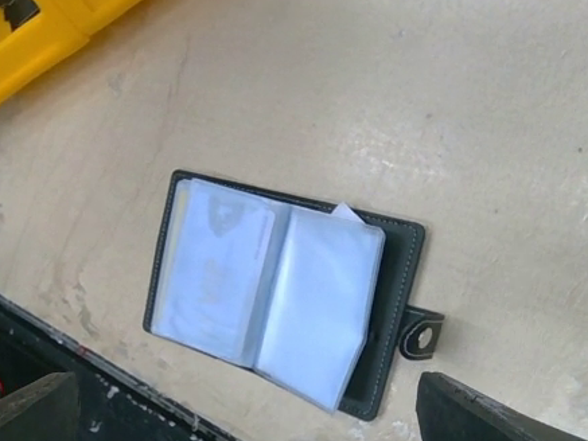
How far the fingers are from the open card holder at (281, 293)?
17.2 cm.
